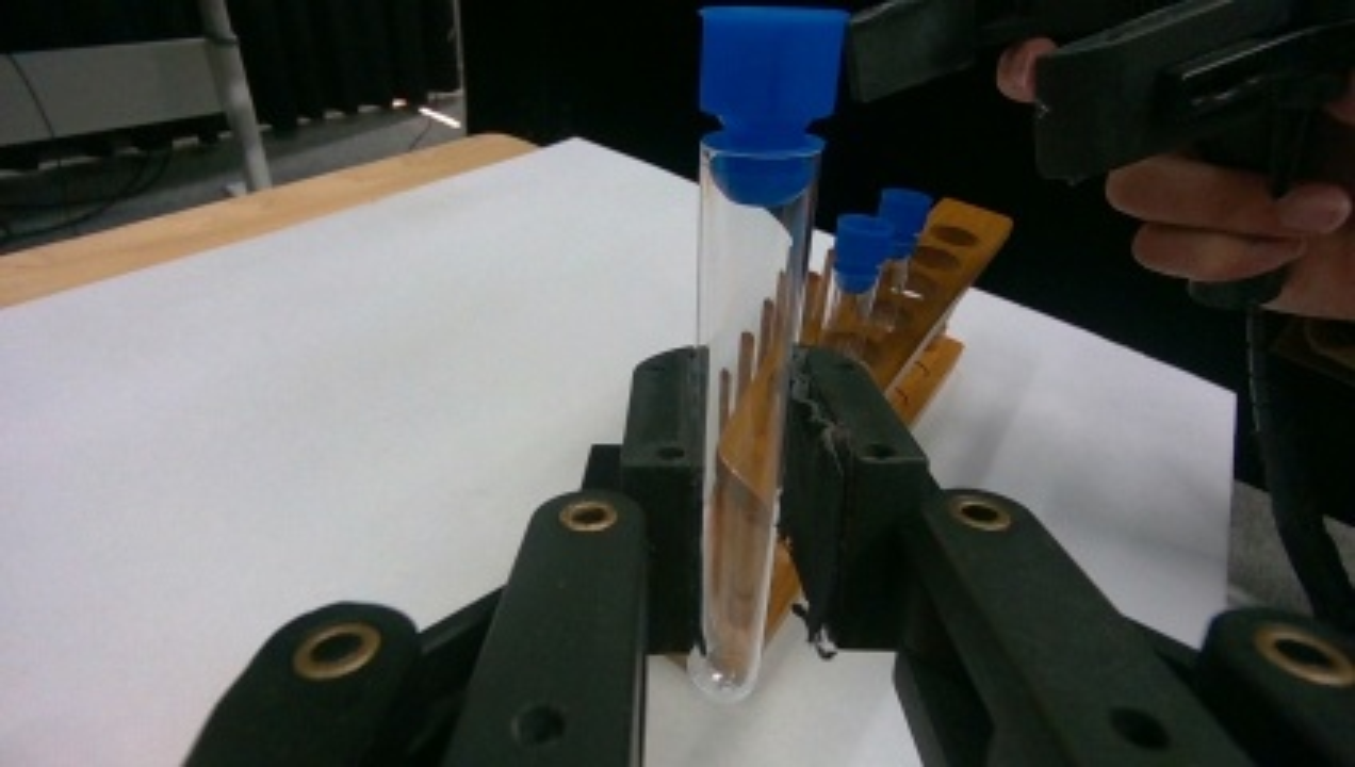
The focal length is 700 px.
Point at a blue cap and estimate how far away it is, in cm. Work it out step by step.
Location: (864, 244)
Edges: (856, 293), (867, 220)
Size in the image = sqrt((867 - 856)^2 + (293 - 220)^2) = 74 px
Actual size: about 2.1 cm
Distance = focal length * actual size / size in the image = 700 * 2.1 / 74 = 19.9 cm
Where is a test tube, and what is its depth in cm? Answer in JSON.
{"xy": [768, 46], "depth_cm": 6.0}
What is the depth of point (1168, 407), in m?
0.375
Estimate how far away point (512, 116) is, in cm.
144.6
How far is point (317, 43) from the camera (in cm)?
203.6
